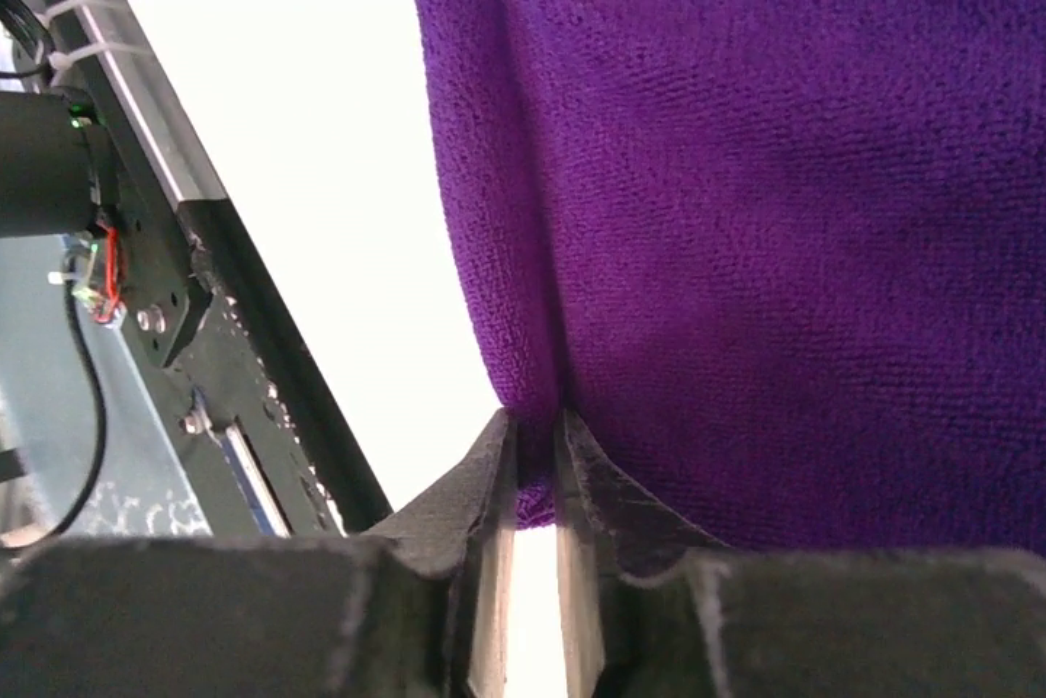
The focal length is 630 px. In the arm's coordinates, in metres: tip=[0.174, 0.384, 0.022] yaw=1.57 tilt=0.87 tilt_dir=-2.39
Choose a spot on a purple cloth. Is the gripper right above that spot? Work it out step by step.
Purple cloth: at (801, 199)
Going straight down, the gripper lands at: (546, 415)
Offset right in the image ≈ 0.051 m
Offset up in the image ≈ 0.053 m
Image right, in the arm's axes = (cos(yaw), sin(yaw)) = (cos(1.57), sin(1.57)) = (0.001, 1.000)
Image up, in the arm's axes = (-sin(yaw), cos(yaw)) = (-1.000, 0.001)
Move = offset right × image right + offset up × image up = 0.051 × (0.001, 1.000) + 0.053 × (-1.000, 0.001) = (-0.053, 0.051) m
Goal = tip + move = (0.174, 0.384) + (-0.053, 0.051) = (0.121, 0.435) m
Length of the move = √((-0.053)² + 0.051²) = 0.074 m
Lined up (within 0.02 m)? 0.074 ≥ 0.02, so no
